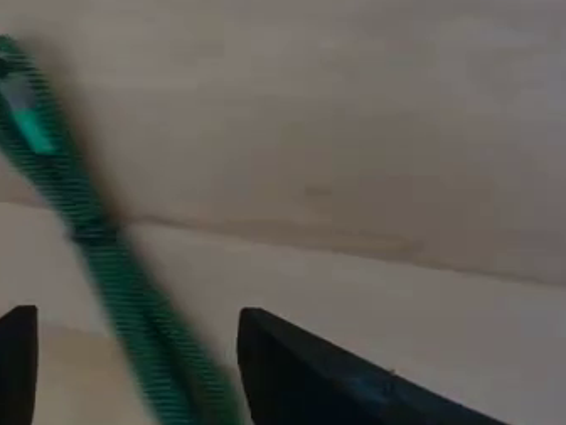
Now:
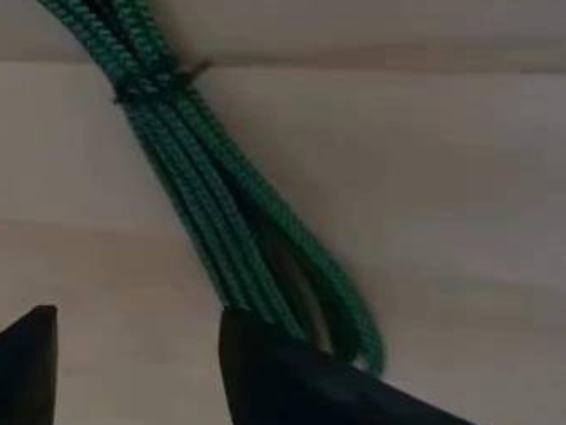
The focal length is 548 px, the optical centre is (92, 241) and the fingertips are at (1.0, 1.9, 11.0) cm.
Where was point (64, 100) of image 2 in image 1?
[38, 235]
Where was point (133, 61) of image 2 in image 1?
[80, 217]
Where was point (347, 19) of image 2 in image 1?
[219, 203]
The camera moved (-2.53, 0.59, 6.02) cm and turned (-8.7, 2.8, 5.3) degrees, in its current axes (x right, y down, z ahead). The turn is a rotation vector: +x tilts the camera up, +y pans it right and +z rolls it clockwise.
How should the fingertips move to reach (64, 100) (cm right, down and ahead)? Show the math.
Same point in image 1: (38, 235)
Lens distortion: small
Without the rotation = (38, 235) rotated by (8.7, -2.8, -5.3) degrees = (6, 157)
Disparity in x = 6 - 64 = -58 px
Pixels from centre = 6 - 92 = -86 px
Depth = (focal length × move right - pixels from centre × move ahead) / disparity = (548 × (-2.53) - (-86) × 6.02) / (-58) = (-1386.44 - (-517.72)) / (-58) = -868.72 / (-58) = 15.0 cm
Right of the camera = (x - centre x) × depth / focal length = (64 - 92) × 15.0 / 548 = -0.8 cm
Down from the camera = (y - centre y) × depth / focal length = (100 - 241) × 15.0 / 548 = -3.9 cm
From the fingertips = (right, down, depth) - fingertips = (-0.8, -3.9, 15.0) - (1.0, 1.9, 11.0) = (-1.8, -5.8, 4.0) cm
Is that point where the fingertips would close? no
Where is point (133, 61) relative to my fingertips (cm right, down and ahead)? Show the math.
Same point in image 1: (80, 217)
Lens distortion: small
Without the rotation = (80, 217) rotated by (8.7, -2.8, -5.3) degrees = (47, 135)
Disparity in x = 47 - 133 = -86 px
Pixels from centre = 47 - 92 = -45 px
Depth = (focal length × move right - pixels from centre × move ahead) / disparity = (548 × (-2.53) - (-45) × 6.02) / (-86) = (-1386.44 - (-270.9)) / (-86) = -1115.54 / (-86) = 13.0 cm
Right of the camera = (x - centre x) × depth / focal length = (133 - 92) × 13.0 / 548 = 1.0 cm
Down from the camera = (y - centre y) × depth / focal length = (61 - 241) × 13.0 / 548 = -4.3 cm
From the fingertips = (right, down, depth) - fingertips = (1.0, -4.3, 13.0) - (1.0, 1.9, 11.0) = (0.0, -6.2, 2.0) cm
Is that point where the fingertips would close? no
